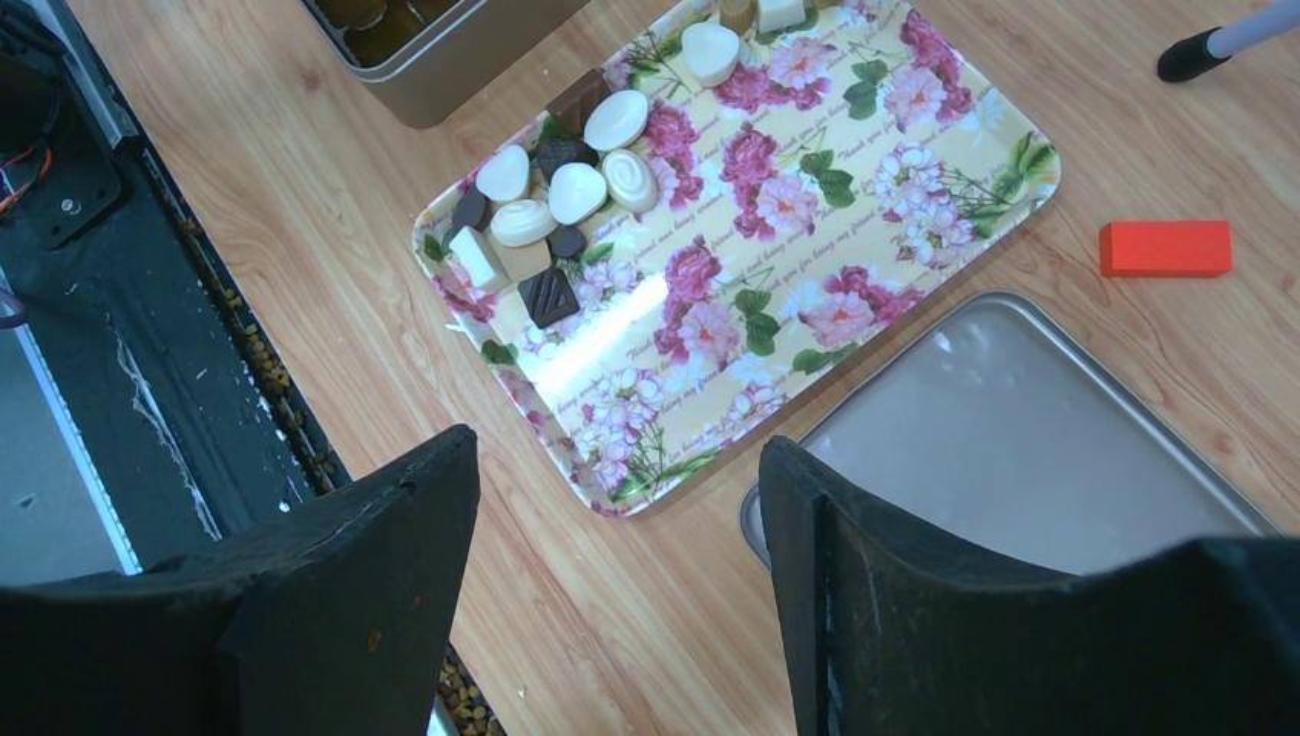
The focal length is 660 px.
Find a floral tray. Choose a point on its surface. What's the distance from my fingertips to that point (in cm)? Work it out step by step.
Where the fingertips would meet: pixel (616, 444), depth ≈ 14.9 cm
Floral tray: pixel (851, 167), depth ≈ 35.1 cm
Ahead = object depth − fingertip depth = 35.1 − 14.9 = 20.2 cm
Right of the fingertips ≈ 11.8 cm
Down from the fingertips ≈ -12.3 cm
Total distance = √(ahead² + right² + down²) = √(20.2² + 11.8² + (-12.3)²) = 26.4 cm
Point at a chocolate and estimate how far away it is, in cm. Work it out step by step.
Position in the image: (548, 292)
Edges: (536, 274), (559, 320)
Apparent span = √((559 − 536)² + (320 − 274)²) = 51 px
Physical span ≈ 2.7 cm
Distance from the camera = focal length × physical span ÷ apparent span = 660 × 2.7 ÷ 51 = 34.9 cm
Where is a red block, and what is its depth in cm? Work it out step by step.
Position in the image: (1176, 249)
Edges: (1166, 221), (1166, 276)
Apparent span = 276 − 221 = 55 px
Physical span ≈ 2.7 cm
Distance from the camera = focal length × physical span ÷ apparent span = 660 × 2.7 ÷ 55 = 32.4 cm
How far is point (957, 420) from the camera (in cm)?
32.5
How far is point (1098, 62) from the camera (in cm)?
34.1
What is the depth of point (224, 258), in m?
0.423
